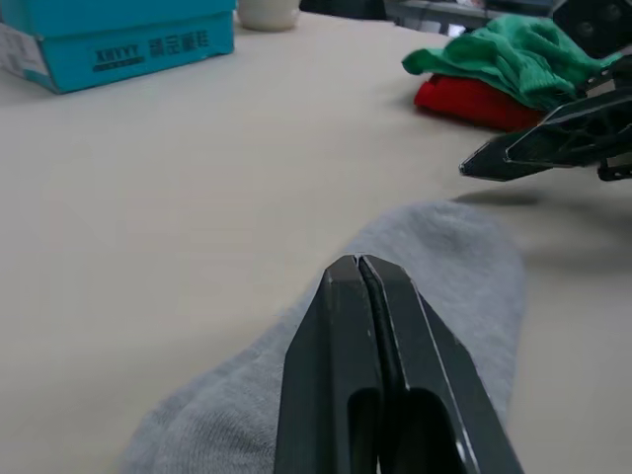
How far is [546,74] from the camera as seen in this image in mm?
302

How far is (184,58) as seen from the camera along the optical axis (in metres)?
0.422

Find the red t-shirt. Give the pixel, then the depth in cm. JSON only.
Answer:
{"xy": [473, 98], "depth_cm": 32.7}

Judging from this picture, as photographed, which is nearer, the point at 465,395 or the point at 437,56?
the point at 465,395

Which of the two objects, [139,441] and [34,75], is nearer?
[139,441]

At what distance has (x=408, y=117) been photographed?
1.128 ft

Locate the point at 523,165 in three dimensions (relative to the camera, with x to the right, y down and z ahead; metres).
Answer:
(0.113, -0.038, 0.210)

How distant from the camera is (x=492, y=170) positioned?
0.215 meters

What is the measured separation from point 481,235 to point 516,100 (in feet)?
0.641

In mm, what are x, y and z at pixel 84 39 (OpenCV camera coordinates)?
(-198, -168, 329)

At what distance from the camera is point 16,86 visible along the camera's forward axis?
350mm

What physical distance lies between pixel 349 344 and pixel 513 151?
0.615 feet

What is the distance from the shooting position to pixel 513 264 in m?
0.173

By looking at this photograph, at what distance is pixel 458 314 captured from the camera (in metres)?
0.142

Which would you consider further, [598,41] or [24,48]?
[24,48]

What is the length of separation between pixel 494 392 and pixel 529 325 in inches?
1.55

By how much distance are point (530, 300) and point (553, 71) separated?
0.811 ft

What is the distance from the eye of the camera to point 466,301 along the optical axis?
149 millimetres
